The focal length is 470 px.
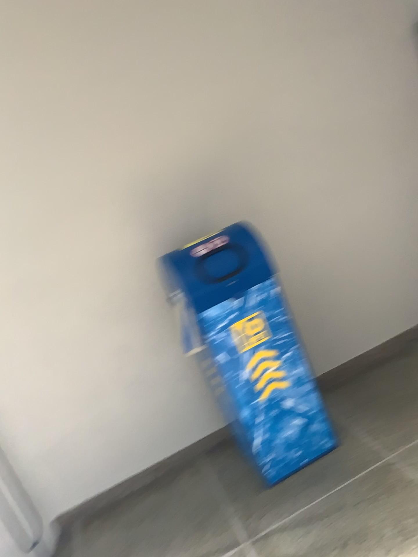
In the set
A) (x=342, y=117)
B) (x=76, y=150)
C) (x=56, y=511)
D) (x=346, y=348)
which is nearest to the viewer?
(x=76, y=150)

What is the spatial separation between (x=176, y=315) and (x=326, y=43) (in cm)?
157

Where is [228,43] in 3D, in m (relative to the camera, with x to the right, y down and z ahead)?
(0.09, -1.12, 2.23)

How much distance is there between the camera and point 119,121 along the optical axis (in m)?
2.14

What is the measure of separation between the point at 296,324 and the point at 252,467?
2.53 ft

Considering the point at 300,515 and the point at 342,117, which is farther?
the point at 342,117

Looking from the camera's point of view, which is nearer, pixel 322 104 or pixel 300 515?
pixel 300 515

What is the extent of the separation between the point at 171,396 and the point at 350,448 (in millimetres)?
890

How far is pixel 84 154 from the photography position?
2.11m

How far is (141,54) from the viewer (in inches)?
83.6

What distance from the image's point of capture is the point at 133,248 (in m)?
2.23

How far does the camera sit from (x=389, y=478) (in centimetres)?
180

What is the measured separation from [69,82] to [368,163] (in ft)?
5.12

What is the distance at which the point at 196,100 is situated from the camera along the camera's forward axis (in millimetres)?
2217

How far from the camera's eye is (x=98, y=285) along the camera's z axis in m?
2.20

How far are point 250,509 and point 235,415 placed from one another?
0.39 meters

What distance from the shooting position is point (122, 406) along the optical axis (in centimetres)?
231

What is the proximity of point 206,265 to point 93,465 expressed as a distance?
122cm

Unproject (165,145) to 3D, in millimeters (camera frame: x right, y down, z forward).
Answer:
(-210, -622, 2209)

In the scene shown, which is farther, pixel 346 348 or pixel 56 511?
pixel 346 348

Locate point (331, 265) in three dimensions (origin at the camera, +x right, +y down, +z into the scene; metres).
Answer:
(0.66, -0.06, 2.53)

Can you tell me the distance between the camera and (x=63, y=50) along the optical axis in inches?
80.0

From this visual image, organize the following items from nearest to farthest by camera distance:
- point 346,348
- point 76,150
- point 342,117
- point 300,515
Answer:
point 300,515, point 76,150, point 342,117, point 346,348
